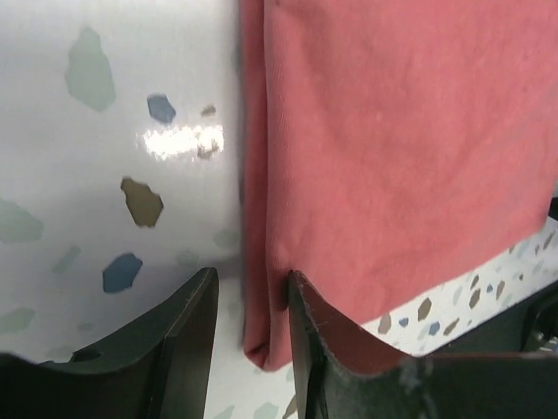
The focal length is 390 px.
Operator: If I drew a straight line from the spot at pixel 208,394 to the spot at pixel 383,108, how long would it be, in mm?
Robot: 146 millimetres.
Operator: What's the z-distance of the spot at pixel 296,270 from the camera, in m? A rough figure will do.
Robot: 0.14 metres.
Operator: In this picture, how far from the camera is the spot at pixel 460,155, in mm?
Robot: 180 millimetres.
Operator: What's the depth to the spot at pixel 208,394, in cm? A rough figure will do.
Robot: 18 centimetres.
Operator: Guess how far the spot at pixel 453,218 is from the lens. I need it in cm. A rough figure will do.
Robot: 20 centimetres.
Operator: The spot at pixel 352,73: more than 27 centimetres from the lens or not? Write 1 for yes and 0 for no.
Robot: 0
